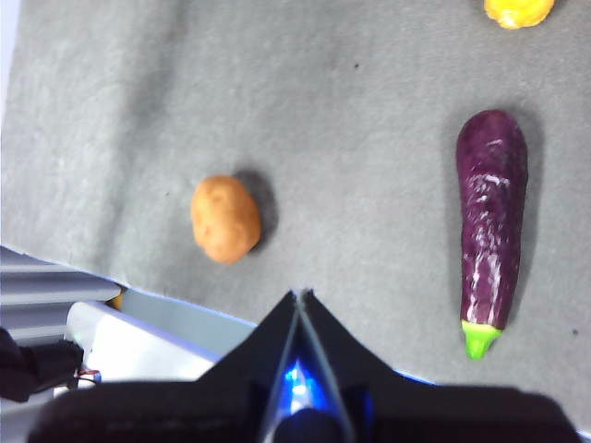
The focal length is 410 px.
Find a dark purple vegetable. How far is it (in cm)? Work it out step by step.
Location: (491, 143)
Edges: (492, 110), (492, 341)
Apparent size = 341 - 110 = 231 px
Actual size ≈ 15.4 cm
Depth = focal length * actual size / apparent size = 410 * 15.4 / 231 = 27.3 cm
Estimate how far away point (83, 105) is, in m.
0.644
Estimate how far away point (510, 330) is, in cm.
29.0
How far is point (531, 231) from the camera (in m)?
0.288
